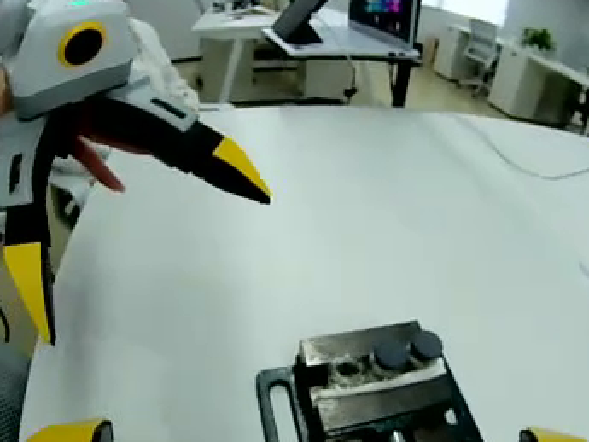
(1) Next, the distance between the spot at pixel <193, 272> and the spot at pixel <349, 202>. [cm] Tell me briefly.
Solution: ~18.6 cm
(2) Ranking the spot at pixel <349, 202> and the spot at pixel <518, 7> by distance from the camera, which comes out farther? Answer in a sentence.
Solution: The spot at pixel <518, 7> is the farther one.
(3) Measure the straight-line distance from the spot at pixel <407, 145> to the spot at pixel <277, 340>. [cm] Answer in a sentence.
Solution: The distance is about 39.1 cm.
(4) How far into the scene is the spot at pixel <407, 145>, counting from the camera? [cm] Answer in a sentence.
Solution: I'd estimate 53.0 cm.
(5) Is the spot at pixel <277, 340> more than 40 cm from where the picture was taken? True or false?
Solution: false
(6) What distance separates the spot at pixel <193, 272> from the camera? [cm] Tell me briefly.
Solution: Looks like 30.3 cm.
